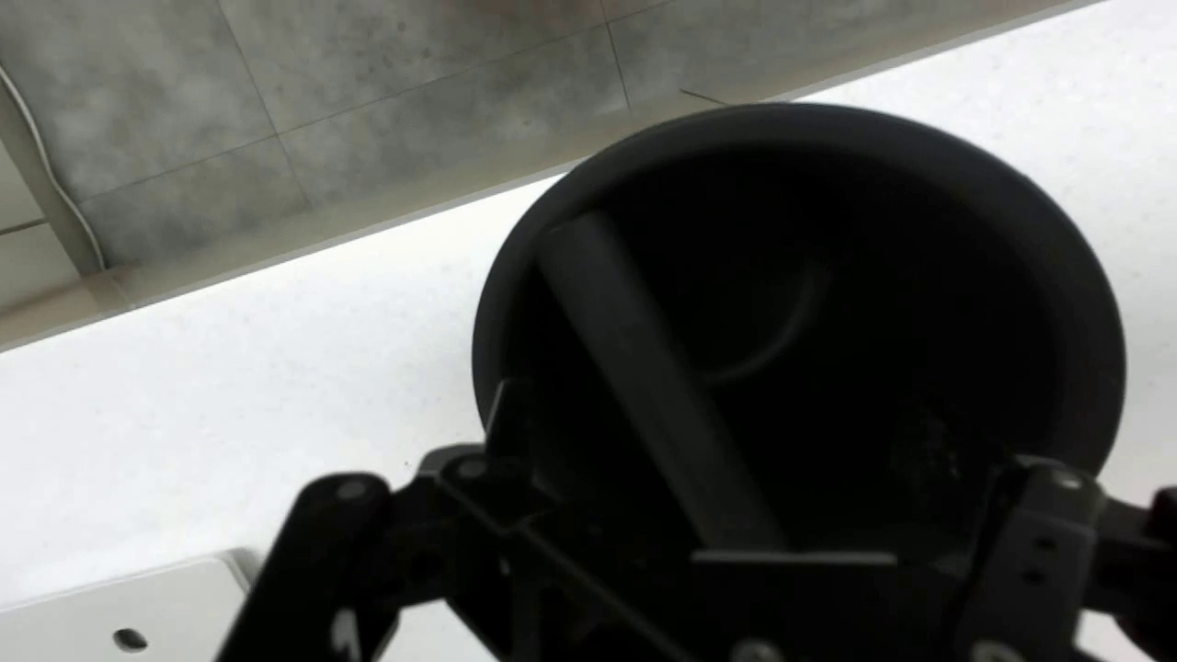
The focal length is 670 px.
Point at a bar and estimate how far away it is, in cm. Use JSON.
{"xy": [657, 381], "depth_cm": 20.3}
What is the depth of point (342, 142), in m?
1.182
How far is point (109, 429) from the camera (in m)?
0.393
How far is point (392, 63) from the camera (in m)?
1.130
